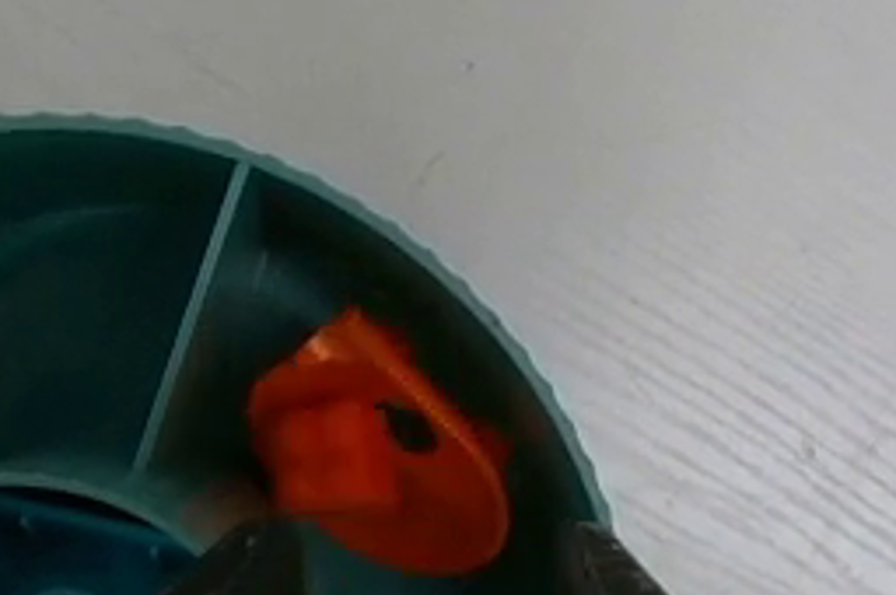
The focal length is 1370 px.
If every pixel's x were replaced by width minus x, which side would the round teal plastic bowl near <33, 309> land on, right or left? right
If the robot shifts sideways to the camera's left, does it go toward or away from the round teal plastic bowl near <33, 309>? toward
